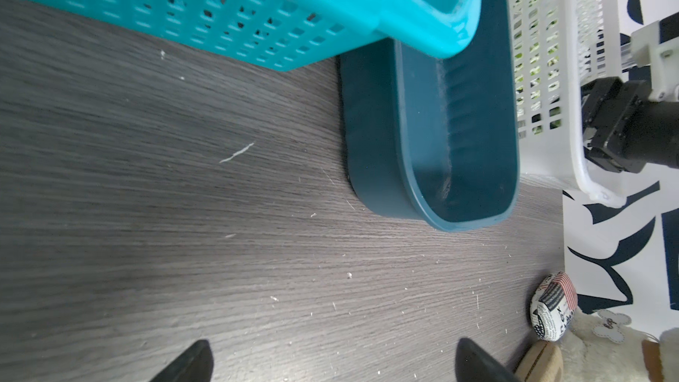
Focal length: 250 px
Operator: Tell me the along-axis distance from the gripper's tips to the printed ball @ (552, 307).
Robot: 212mm ahead.
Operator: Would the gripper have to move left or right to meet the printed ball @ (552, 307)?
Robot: From what I can see, right.
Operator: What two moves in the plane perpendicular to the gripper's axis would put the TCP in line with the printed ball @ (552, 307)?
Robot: Move the gripper 337mm to the right and 201mm down.
